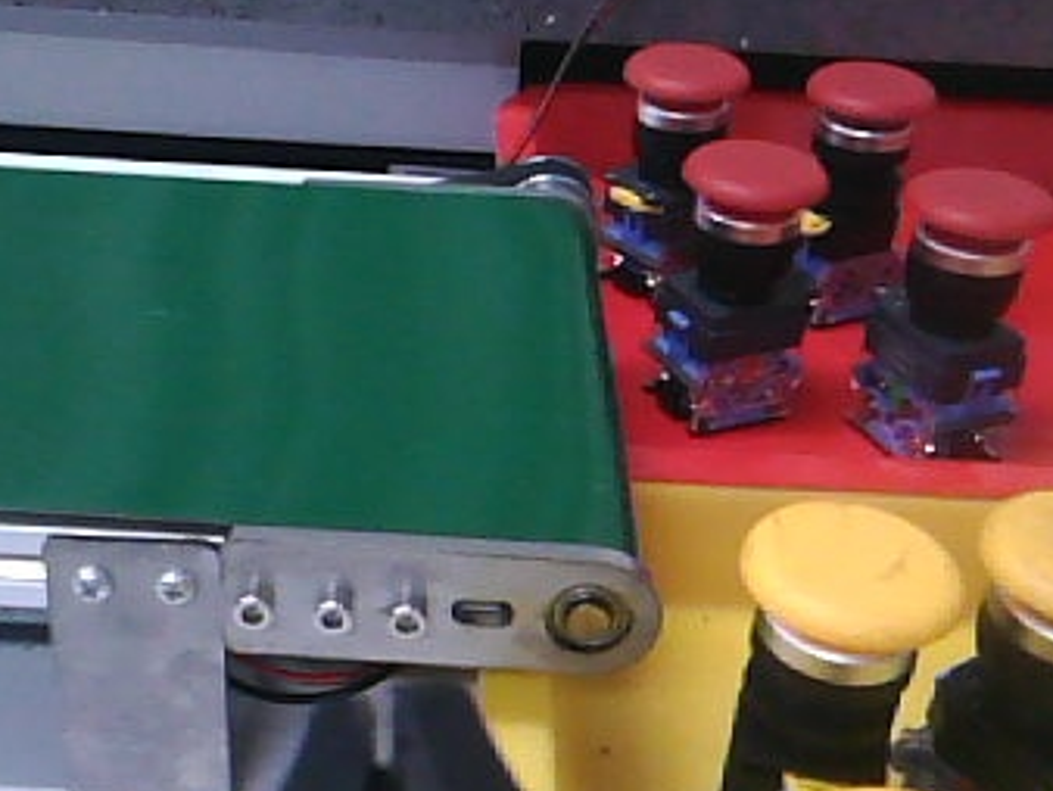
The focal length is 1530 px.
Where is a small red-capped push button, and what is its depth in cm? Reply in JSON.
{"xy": [755, 188], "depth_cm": 40.0}
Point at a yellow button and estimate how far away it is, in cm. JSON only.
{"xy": [861, 583], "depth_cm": 26.5}
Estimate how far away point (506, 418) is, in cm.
31.9
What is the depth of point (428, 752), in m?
0.100
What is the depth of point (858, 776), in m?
0.281
